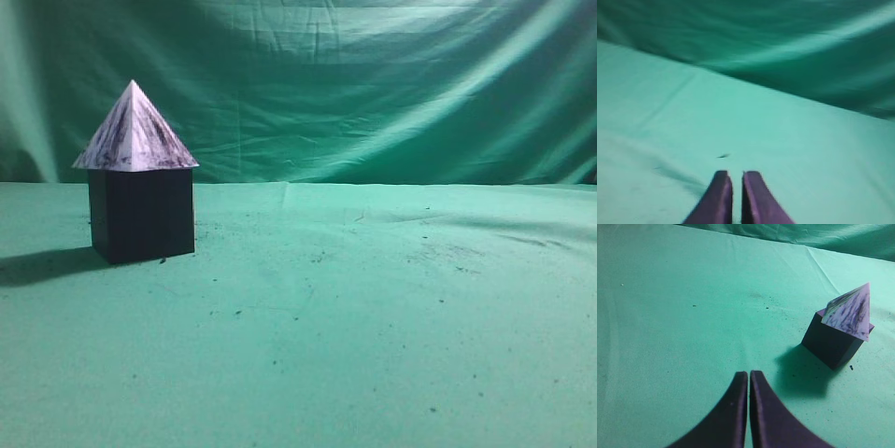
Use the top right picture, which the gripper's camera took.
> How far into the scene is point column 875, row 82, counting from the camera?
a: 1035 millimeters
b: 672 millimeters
b
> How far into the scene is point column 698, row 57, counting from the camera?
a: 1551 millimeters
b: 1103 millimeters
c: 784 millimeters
c
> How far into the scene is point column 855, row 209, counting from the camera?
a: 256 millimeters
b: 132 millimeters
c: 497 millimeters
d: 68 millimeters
c
